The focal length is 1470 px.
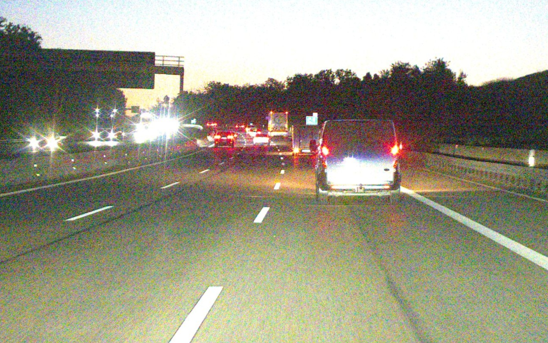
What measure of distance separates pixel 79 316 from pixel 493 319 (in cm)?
359

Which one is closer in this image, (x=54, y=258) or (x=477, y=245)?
(x=54, y=258)

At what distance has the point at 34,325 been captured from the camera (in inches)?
481

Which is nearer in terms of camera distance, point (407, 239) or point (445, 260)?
point (445, 260)

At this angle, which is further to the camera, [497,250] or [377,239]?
[377,239]

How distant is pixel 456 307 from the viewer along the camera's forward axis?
13595 mm

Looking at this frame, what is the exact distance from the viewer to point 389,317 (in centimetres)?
1291

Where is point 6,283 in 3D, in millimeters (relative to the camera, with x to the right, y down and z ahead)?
(-2827, 1180, 15658)

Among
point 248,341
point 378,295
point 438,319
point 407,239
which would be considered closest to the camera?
point 248,341

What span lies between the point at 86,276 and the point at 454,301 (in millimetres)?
4563

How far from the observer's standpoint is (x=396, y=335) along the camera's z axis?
11668 millimetres

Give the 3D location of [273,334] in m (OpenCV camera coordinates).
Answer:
(0.00, 1.29, 11.74)

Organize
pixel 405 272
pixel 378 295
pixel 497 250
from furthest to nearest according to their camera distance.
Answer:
pixel 497 250 > pixel 405 272 > pixel 378 295

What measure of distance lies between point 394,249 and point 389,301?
6359 mm

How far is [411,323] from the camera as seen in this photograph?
12.5 meters

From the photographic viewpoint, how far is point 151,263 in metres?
18.2

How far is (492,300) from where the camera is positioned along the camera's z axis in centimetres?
1411

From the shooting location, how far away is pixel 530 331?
11857 mm

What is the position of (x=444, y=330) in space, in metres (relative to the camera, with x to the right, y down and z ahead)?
(1.37, 1.27, 11.83)

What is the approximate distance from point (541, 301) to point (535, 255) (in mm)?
5347

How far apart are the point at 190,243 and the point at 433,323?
9.68 m

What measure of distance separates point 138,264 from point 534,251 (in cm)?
561

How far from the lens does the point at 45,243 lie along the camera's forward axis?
21571 mm
